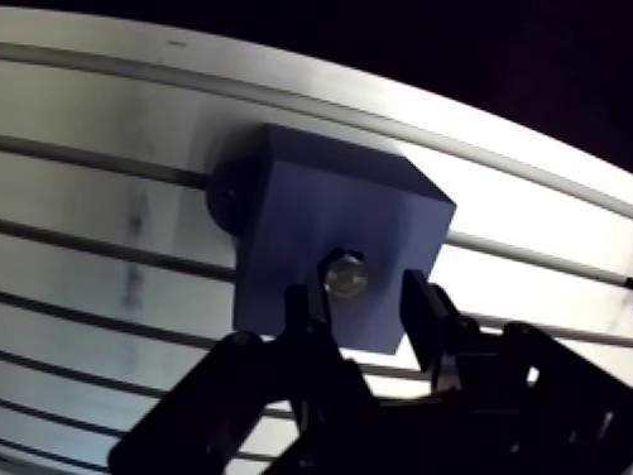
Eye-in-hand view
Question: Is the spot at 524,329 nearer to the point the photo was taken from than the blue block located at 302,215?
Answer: yes

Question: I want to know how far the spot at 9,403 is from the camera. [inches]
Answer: 11.5 in

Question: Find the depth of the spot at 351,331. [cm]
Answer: 20.0 cm

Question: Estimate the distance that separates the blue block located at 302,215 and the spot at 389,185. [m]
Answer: 0.034 m

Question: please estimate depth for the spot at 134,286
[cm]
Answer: 26.1 cm

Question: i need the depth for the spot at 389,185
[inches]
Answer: 7.0 in

